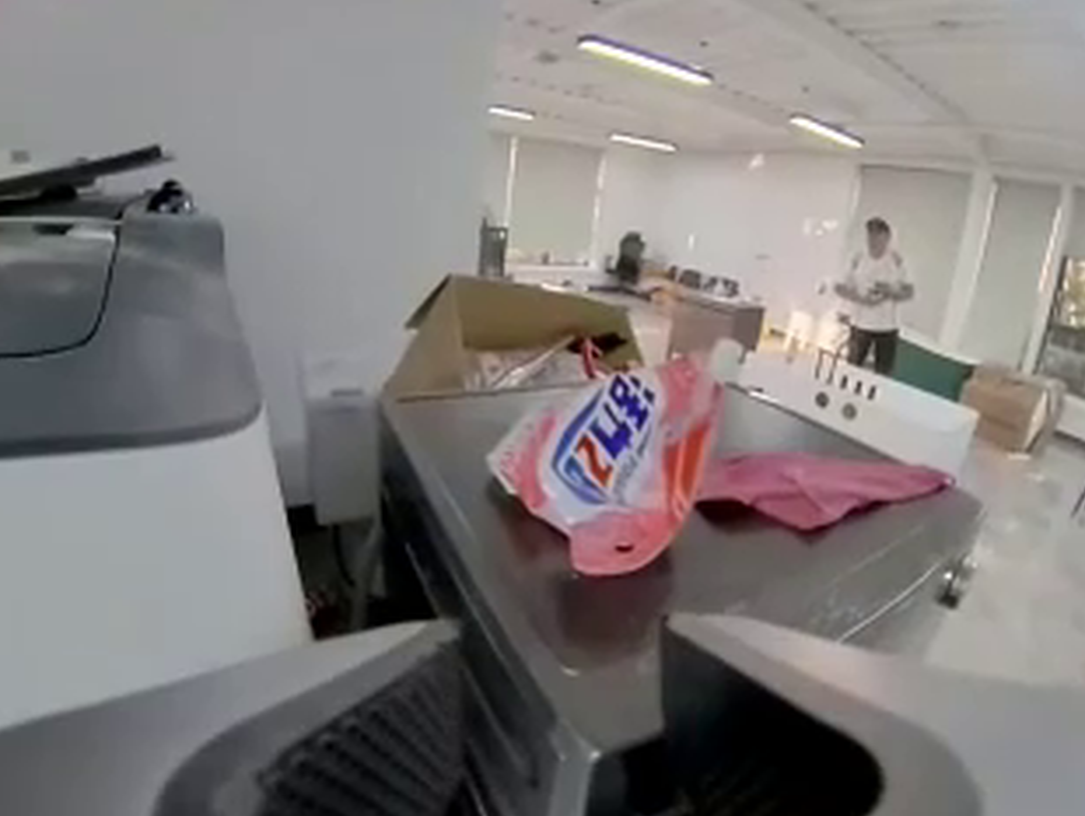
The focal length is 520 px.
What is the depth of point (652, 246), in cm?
541.9
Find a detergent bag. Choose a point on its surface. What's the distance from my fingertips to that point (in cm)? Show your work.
Where the fingertips would meet: at (604, 608), depth: about 11.0 cm
Detergent bag: at (607, 460), depth: about 41.4 cm
Forward = object depth - fingertip depth = 41.4 - 11.0 = 30.4 cm
Right of the fingertips: about 2.3 cm
Down from the fingertips: about 2.1 cm
Total distance = sqrt(forward^2 + right^2 + down^2) = sqrt(30.4^2 + 2.3^2 + 2.1^2) = 30.6 cm
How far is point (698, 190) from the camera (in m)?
5.20
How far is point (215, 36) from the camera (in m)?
1.01
